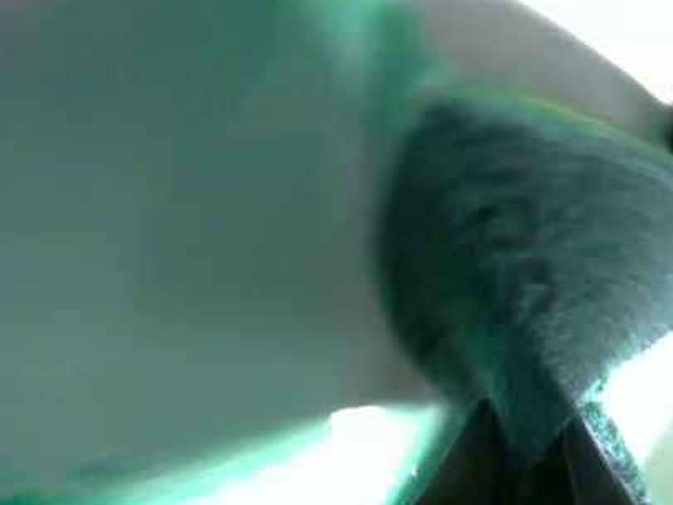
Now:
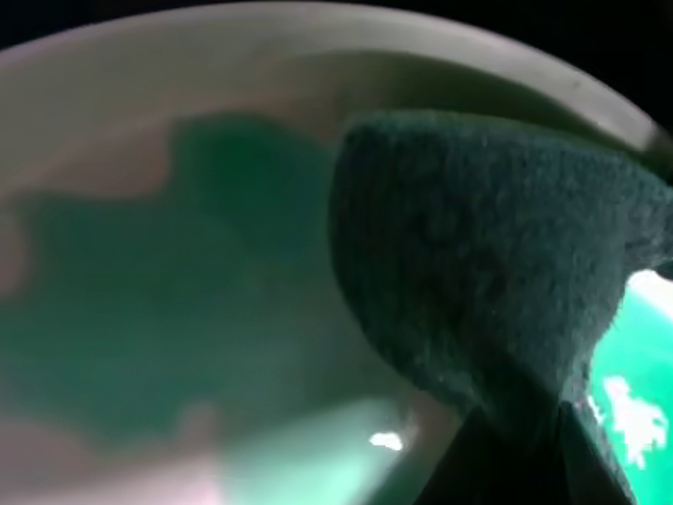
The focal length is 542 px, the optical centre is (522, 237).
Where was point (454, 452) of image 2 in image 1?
on the gripper
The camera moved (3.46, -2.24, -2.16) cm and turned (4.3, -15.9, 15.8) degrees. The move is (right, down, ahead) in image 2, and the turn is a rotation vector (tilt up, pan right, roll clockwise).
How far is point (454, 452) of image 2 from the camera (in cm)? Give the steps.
Same point in image 1: it moves with the camera, so can't triangulate
Depth by eye ≈ 7.2 cm
